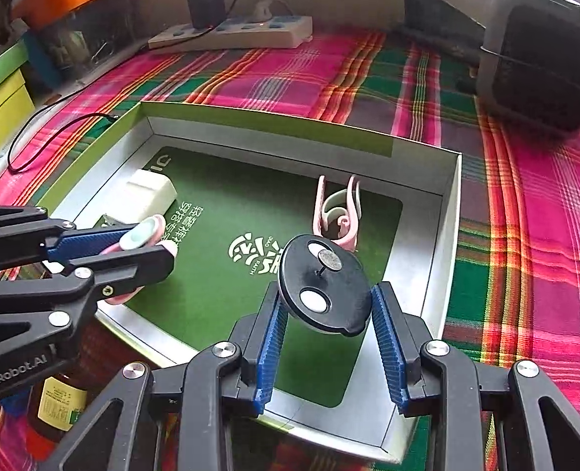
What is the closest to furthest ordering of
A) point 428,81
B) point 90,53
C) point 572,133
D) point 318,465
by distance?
point 318,465 → point 572,133 → point 428,81 → point 90,53

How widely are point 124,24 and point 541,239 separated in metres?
0.740

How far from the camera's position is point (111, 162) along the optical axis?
8.34 inches

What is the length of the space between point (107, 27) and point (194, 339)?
628 mm

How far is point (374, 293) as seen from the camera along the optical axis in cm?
11.1

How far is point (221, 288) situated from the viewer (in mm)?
153

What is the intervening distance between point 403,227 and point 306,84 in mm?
180

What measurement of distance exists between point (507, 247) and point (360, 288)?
0.333 ft

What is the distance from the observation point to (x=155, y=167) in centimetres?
21.5

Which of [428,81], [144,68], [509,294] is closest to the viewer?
[509,294]

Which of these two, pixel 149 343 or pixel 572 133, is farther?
pixel 572 133

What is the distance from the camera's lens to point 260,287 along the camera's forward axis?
0.495 feet

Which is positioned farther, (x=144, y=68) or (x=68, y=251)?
(x=144, y=68)

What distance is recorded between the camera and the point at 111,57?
17.85 inches

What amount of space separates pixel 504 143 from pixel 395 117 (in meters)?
0.096

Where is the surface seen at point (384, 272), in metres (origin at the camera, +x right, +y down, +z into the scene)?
(0.047, 0.019, 0.146)

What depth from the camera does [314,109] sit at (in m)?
0.238

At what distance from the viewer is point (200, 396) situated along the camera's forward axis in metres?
0.065

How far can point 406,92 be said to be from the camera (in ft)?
0.813

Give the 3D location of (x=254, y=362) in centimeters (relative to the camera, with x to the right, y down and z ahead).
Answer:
(-1.0, 3.5, 7.8)

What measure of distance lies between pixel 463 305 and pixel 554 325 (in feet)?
0.196

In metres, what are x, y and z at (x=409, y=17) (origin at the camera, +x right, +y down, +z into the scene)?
(0.157, -0.300, 0.317)

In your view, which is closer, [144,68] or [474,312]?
[474,312]
